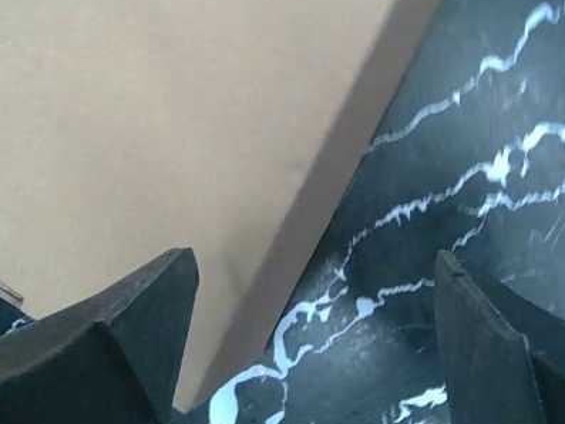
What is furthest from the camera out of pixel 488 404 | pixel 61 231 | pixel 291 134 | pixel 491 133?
pixel 491 133

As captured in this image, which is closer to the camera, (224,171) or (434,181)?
(224,171)

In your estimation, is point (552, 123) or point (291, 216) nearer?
point (291, 216)

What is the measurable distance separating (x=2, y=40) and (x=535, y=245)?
0.603 feet

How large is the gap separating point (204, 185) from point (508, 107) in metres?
0.110

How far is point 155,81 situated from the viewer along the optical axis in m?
0.177

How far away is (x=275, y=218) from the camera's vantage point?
6.66 inches

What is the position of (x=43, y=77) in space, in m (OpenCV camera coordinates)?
(-0.070, -0.040, 0.187)

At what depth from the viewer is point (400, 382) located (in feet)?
0.739

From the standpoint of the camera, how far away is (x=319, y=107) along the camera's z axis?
16.4 cm

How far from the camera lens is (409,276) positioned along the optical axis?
8.73 inches

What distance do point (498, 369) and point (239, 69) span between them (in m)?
0.110

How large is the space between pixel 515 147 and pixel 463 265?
98 millimetres

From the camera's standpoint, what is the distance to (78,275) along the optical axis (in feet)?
0.614

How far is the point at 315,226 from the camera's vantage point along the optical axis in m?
0.207

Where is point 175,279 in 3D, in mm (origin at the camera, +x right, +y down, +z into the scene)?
(-23, 15, 138)

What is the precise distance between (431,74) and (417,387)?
11.4 centimetres

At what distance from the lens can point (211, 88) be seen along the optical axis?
172mm

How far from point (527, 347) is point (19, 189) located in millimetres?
158

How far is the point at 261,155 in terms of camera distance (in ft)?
0.555

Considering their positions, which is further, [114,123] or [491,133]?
[491,133]

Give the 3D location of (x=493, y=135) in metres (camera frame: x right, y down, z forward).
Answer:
(0.074, -0.027, 0.210)

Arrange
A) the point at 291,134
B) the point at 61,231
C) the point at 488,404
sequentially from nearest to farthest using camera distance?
1. the point at 488,404
2. the point at 291,134
3. the point at 61,231
